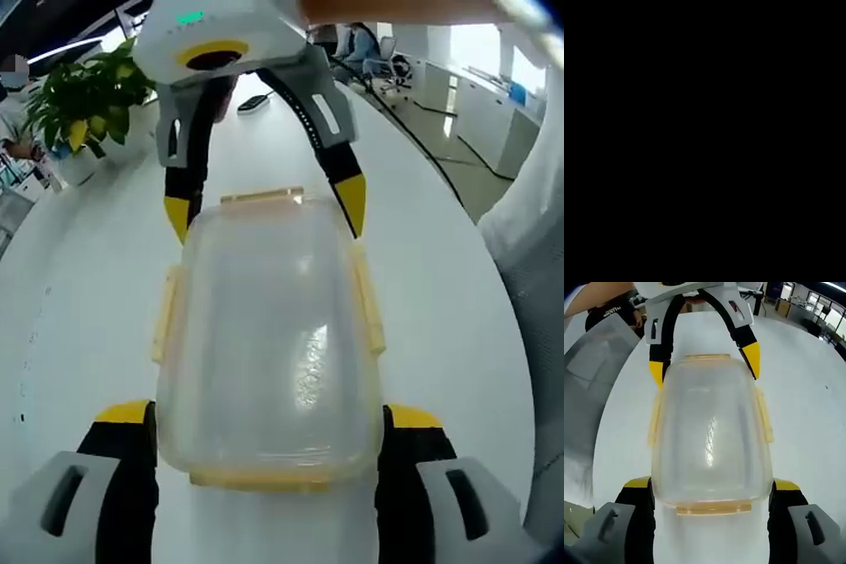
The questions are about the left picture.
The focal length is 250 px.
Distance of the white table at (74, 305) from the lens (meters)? 0.241
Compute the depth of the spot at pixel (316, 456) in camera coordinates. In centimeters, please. 8.5
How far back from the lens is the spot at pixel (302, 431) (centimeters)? 9.4
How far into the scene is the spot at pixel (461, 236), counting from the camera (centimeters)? 21.9
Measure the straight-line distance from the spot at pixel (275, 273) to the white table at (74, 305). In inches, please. 11.3
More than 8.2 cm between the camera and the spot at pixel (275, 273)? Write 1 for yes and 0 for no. 1
